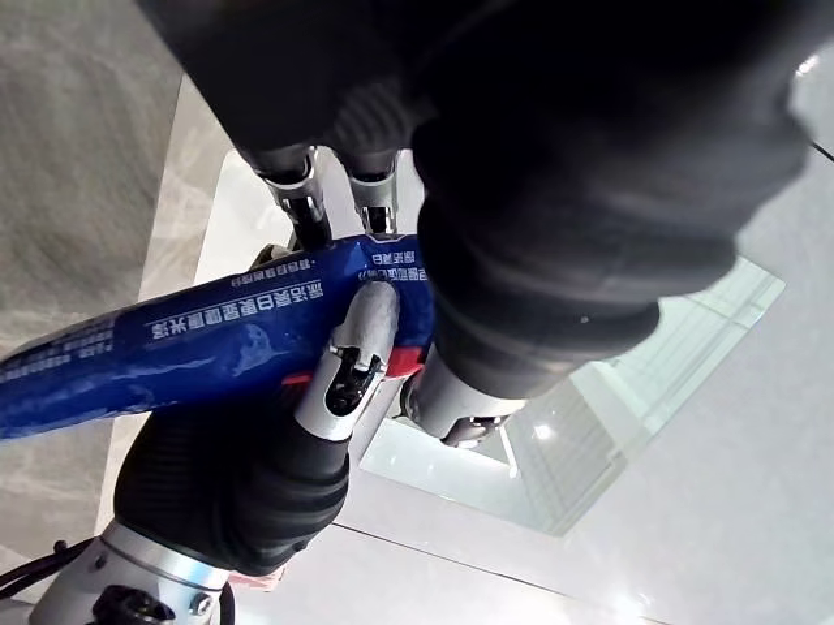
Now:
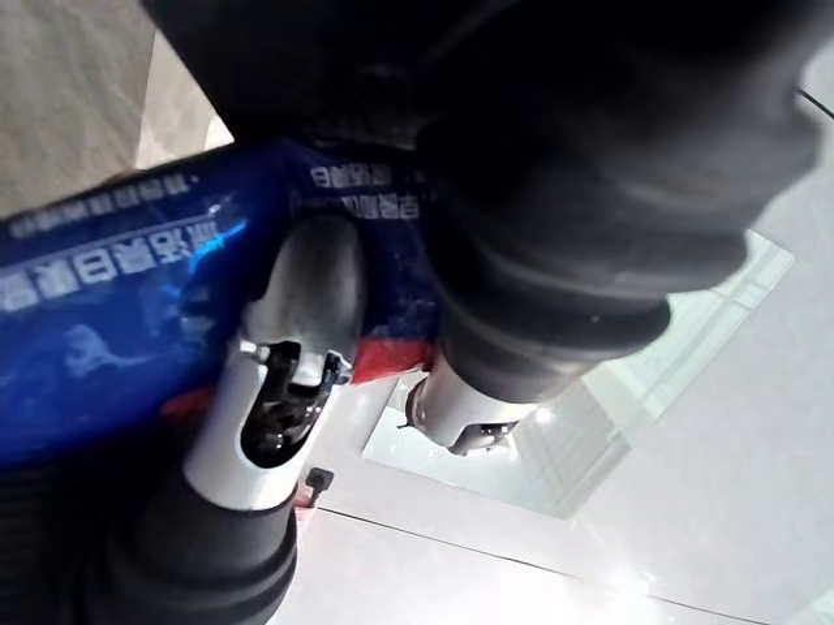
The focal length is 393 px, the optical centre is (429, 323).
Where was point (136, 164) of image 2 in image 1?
[158, 197]
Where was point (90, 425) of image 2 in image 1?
moved
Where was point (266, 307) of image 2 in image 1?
moved
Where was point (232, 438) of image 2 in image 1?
moved
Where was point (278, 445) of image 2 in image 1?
moved
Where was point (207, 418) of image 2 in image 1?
moved
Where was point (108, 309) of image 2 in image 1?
moved
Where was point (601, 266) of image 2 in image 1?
on the gripper
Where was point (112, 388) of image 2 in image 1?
moved
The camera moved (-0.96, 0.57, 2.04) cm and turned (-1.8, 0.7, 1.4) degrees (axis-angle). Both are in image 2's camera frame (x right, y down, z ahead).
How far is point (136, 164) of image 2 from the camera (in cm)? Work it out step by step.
In image 1: (158, 197)
Lens distortion: small
Corrected for the turn = (158, 197) rotated by (1.8, -0.7, -1.4) degrees = (145, 189)
Shift in y = 189 - 164 = 25 px
Pixels from centre = 189 - 323 = -134 px
Depth = (focal length * move down - pixels from centre * move ahead) / shift = (393 * 0.57 - (-134) * 2.04) / 25 = (224.01 - (-273.36)) / 25 = 497.37 / 25 = 19.9 cm
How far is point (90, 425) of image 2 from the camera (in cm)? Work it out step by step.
In image 1: it moved, so can't triangulate
Depth by eye ~ 7.8 cm
